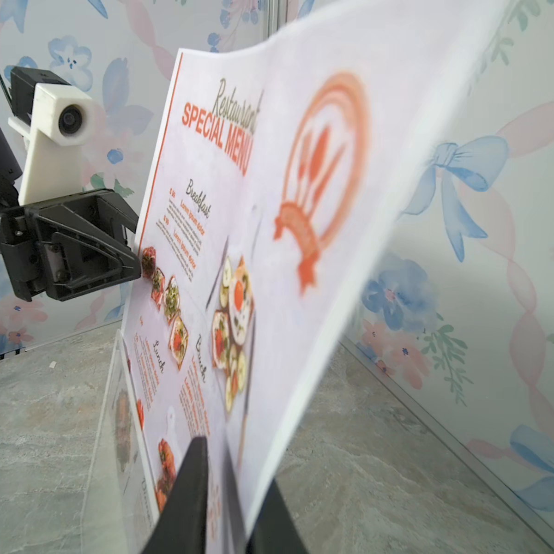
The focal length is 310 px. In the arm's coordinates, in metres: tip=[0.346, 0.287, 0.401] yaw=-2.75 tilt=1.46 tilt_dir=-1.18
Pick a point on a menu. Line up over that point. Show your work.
Menu: pixel (303, 123)
Spot straight below the gripper: (235, 454)
Error right in the picture ≈ 0.014 m
Error up in the picture ≈ 0.023 m
Picture right, in the arm's axes = (cos(yaw), sin(yaw)) = (cos(-2.75), sin(-2.75)) = (-0.924, -0.382)
Picture up, in the arm's axes = (-sin(yaw), cos(yaw)) = (0.382, -0.924)
Move = error right × picture right + error up × picture up = 0.014 × (-0.924, -0.382) + 0.023 × (0.382, -0.924) = (-0.004, -0.027) m
Target = tip + move = (0.346, 0.287) + (-0.004, -0.027) = (0.342, 0.260) m
Length of the move = √((-0.004)² + (-0.027)²) = 0.027 m
Lined up already (within 0.02 m)? 0.027 ≥ 0.02, so no
